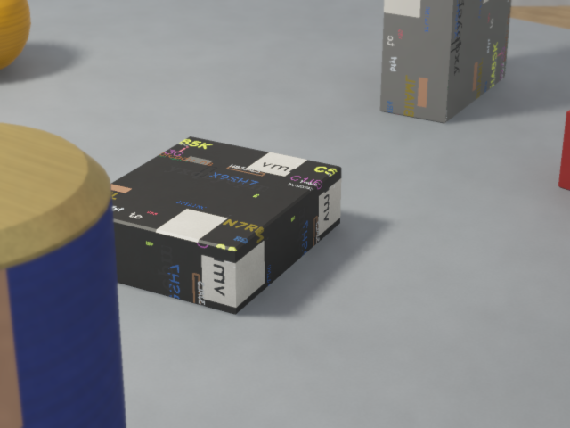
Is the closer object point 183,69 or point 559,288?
point 559,288

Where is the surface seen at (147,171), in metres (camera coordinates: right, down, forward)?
(-0.054, -0.017, 0.462)

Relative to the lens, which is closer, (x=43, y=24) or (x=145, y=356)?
(x=145, y=356)

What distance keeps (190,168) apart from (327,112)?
0.503 feet

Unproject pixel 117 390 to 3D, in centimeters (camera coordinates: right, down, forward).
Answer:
(-3.2, 3.4, 22.5)

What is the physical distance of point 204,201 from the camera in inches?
17.16

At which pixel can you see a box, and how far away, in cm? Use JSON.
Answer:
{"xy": [219, 220], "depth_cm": 42.1}

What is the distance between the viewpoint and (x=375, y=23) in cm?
75.8

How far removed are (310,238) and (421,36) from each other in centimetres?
16.6

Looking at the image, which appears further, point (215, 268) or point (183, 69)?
point (183, 69)

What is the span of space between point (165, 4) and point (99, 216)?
61.1cm

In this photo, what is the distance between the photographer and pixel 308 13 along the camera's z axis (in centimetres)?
77.9

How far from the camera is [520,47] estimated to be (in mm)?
710

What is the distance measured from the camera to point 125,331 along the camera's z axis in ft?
1.316

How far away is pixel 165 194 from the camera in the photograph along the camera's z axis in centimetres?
44.2

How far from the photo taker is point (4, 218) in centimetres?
19.5

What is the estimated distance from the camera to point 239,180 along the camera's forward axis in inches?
17.90
